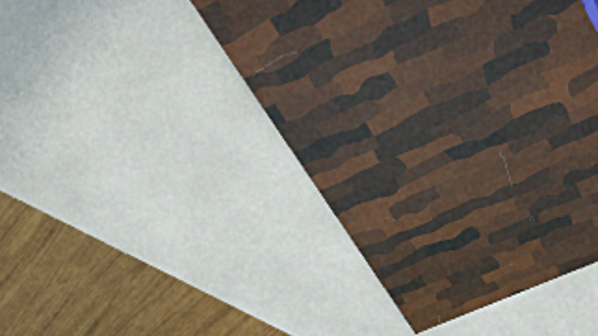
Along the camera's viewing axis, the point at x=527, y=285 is 0.417 m out.
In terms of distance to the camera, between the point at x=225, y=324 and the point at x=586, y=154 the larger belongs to the point at x=225, y=324.
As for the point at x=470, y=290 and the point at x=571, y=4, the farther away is the point at x=470, y=290.
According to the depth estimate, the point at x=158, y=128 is 0.353 m from the camera.
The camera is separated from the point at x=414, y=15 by 0.318 m.
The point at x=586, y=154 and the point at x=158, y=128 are 0.228 m apart.
